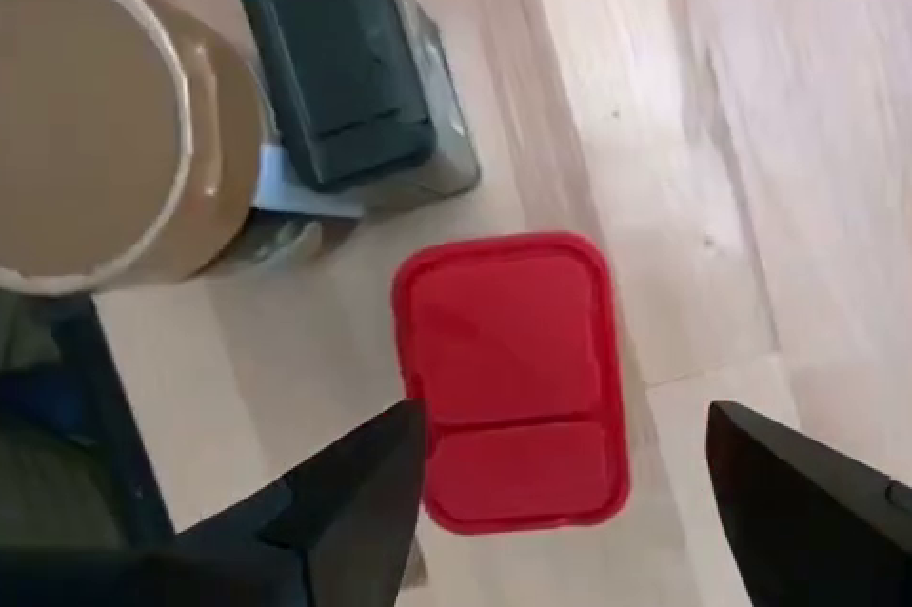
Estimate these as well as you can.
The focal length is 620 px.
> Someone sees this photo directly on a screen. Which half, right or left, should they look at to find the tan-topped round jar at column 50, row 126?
left
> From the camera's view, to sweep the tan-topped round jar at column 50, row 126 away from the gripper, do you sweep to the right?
no
